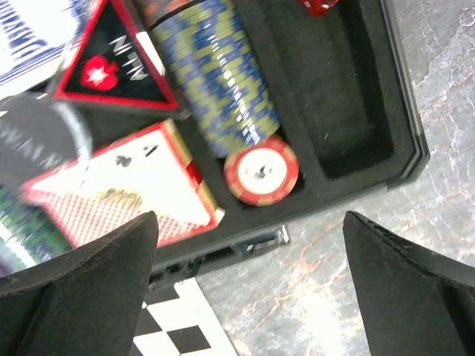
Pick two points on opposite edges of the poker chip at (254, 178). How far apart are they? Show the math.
True size ≈ 4.1 cm
Opposite edges: (230, 189), (296, 159)
Size in the image = √((296 - 230)² + (189 - 159)²) = 72 px
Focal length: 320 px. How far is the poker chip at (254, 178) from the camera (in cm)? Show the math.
Distance = focal length · true size / size in the image = 320 · 4.1 / 72 = 18.2 cm
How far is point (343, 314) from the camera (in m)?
0.301
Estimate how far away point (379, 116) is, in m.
0.175
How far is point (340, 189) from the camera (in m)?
0.182
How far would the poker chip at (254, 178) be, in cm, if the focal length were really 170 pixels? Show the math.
Distance = focal length · true size / size in the image = 170 · 4.1 / 72 = 9.7 cm
